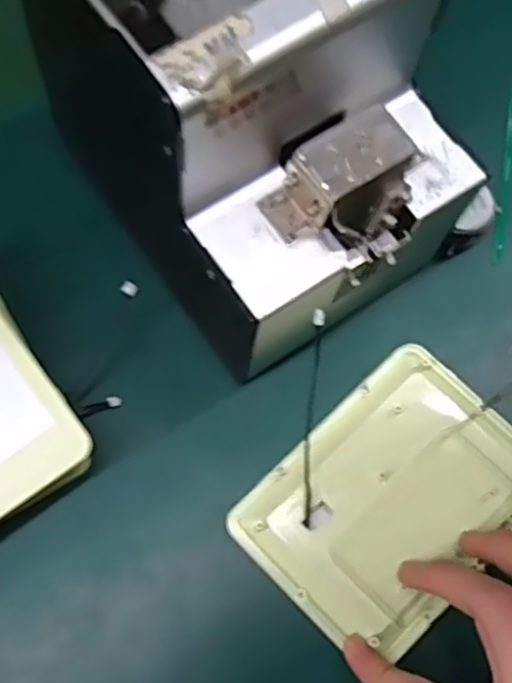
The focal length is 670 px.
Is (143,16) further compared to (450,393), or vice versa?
(450,393)

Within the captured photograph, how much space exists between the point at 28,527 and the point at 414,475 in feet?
0.610

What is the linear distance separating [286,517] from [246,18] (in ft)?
0.660

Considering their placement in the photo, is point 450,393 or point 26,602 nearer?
point 26,602

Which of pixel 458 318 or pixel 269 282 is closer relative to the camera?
pixel 269 282

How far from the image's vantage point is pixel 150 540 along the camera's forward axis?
12.44 inches

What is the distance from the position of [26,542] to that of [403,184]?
23.4 centimetres

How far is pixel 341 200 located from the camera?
0.921 ft

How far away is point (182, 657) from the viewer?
293mm

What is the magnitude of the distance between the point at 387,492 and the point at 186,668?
0.406 feet

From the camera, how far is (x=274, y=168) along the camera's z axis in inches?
11.99

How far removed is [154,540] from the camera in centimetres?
31.7

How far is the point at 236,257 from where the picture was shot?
0.937 ft

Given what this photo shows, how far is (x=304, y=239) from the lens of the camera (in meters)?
0.292

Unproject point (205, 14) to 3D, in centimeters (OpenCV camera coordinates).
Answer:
(-2.2, -13.3, 29.6)

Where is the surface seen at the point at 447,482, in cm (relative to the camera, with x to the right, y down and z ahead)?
(8.9, 6.7, 31.8)

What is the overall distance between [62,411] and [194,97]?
145 millimetres

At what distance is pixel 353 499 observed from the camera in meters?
0.312

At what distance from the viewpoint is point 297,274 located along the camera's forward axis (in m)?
0.287

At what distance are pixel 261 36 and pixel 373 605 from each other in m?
0.233

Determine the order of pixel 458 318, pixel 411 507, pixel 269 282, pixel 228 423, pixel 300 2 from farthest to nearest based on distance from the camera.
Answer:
1. pixel 458 318
2. pixel 228 423
3. pixel 411 507
4. pixel 269 282
5. pixel 300 2

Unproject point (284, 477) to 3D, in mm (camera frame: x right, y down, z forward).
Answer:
(14, 66, 320)

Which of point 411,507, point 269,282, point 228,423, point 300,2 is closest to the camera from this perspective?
point 300,2
